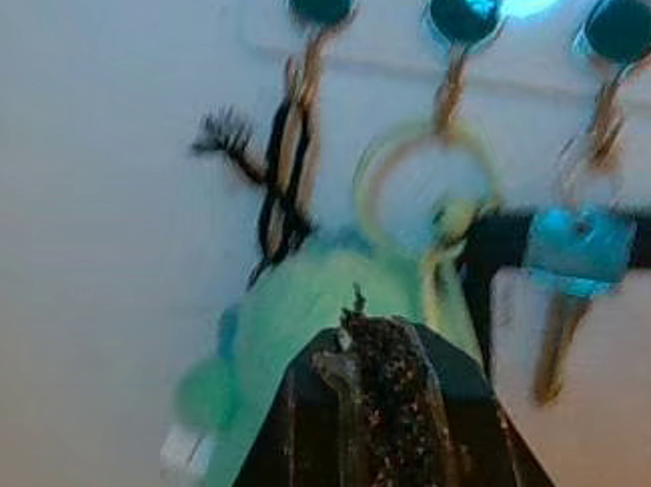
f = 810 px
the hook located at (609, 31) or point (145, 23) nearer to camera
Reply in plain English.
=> The hook located at (609, 31), I think.
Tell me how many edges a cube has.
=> A cube has 12 edges.
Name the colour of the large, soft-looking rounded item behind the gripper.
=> It is pale green.
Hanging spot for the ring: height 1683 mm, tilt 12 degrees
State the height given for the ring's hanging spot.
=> The height given is 1683 mm.
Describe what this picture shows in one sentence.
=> A dark gripper reaches up towards a row of hooks on a pale surface, with a braided cord, a ring and a soft rounded item among the things hanging there.
